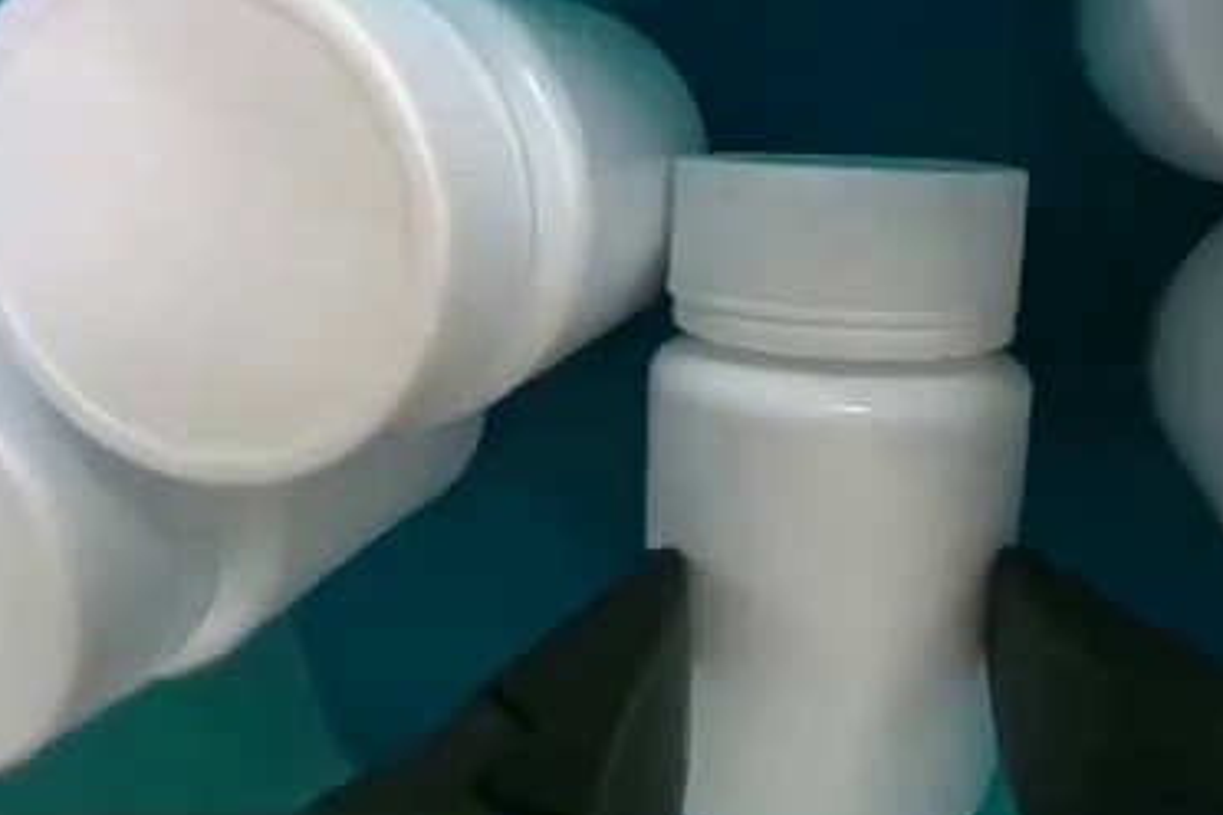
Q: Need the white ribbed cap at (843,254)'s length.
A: Somewhere around 3.2 cm.
